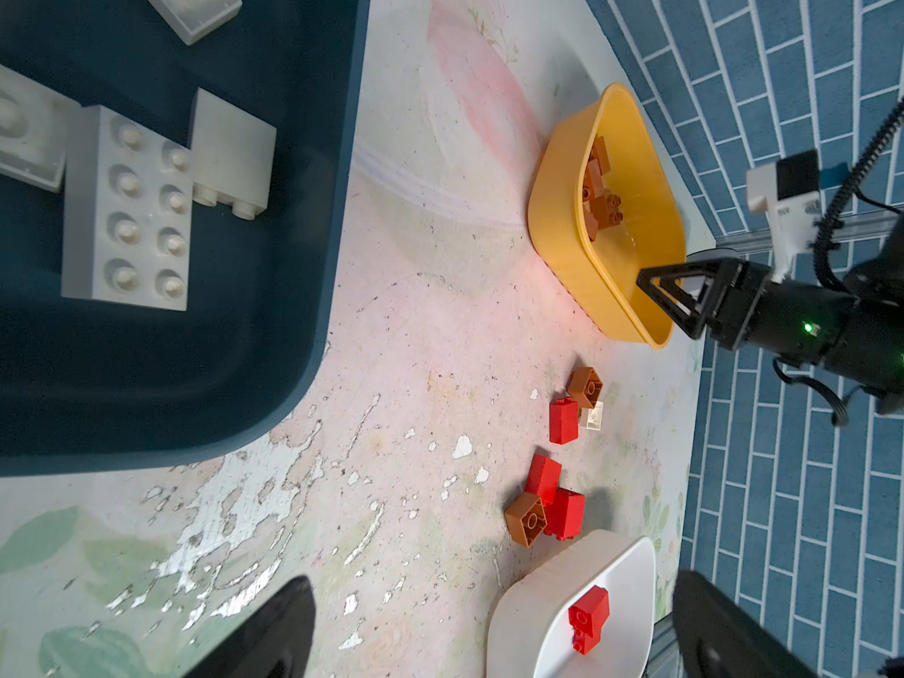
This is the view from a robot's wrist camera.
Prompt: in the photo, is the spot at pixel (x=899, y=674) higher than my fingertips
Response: no

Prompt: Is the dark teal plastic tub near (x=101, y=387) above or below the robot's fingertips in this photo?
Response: above

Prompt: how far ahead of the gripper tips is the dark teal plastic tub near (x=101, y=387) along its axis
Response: approximately 0.08 m

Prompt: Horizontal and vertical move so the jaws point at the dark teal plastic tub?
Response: left: 0.16 m; up: 0.01 m

